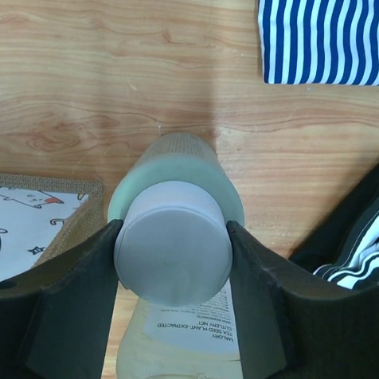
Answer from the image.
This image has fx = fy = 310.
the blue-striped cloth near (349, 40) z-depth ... 21.7 cm
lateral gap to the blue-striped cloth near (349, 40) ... right 12.1 cm
